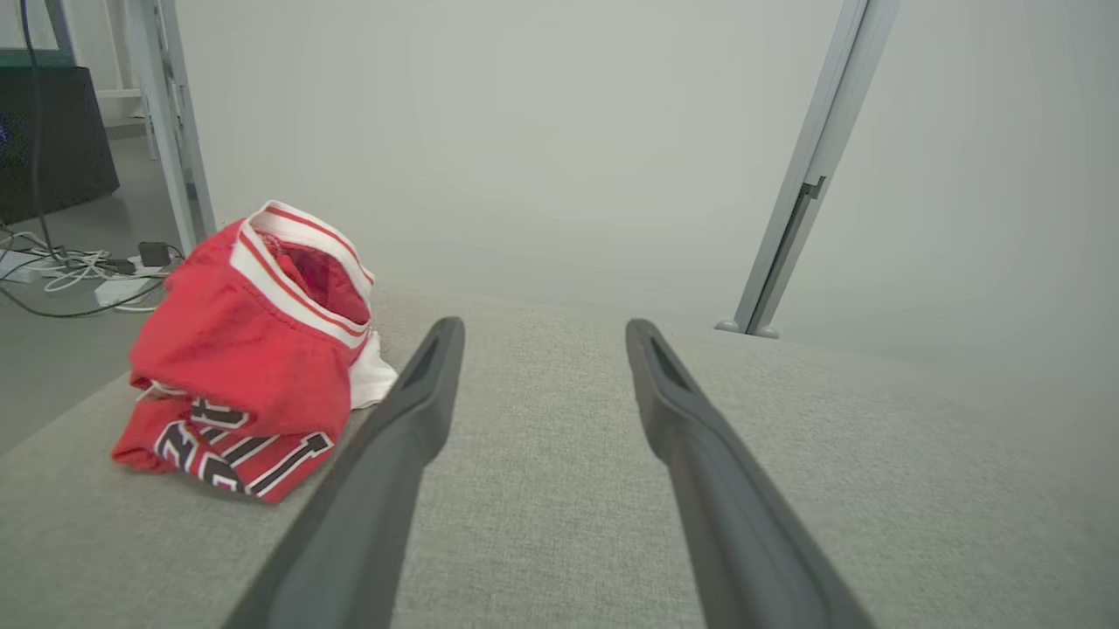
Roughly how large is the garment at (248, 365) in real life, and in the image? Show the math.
True size ≈ 16.0 cm
Endpoints: (151, 470), (355, 252)
Size in pixels = √((355 − 151)² + (470 − 252)²) = 299 px
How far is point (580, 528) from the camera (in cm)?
22.4
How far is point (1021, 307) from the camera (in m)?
0.67
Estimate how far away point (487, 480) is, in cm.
24.4
